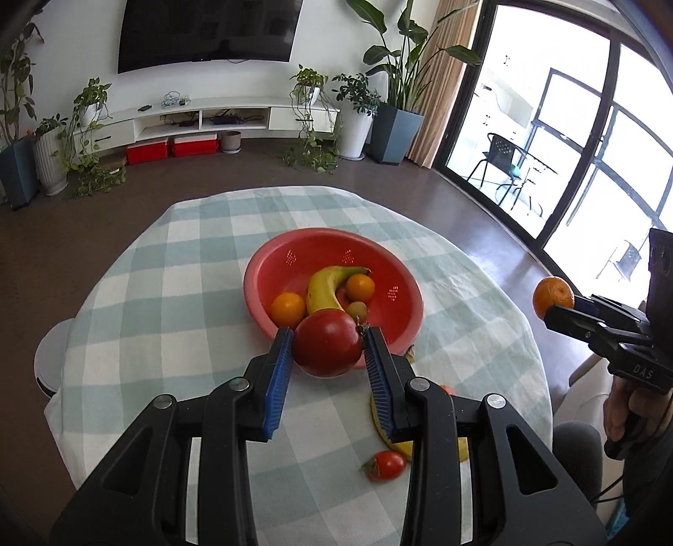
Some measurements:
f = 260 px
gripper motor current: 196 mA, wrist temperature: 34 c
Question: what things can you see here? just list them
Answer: fruit, bowl, checkered tablecloth, potted plants, tv, chairs, grippers

Question: How far is the small brown fruit at (358, 310) from me, looking through this camera (mm)? Leave out the unit.
Answer: 300

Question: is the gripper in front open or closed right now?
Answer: it's partly closed, with its jaws around a round red item.

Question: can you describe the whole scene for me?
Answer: it's a living room with a table covered by a checkered cloth, and there's a bowl of fruit on it. a gripper reaches in from the bottom of the view, and someone on the right is holding another one. behind the table there are potted plants, a tv on the wall and big glass doors.

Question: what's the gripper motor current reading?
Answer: the gripper motor current is 196 mA.

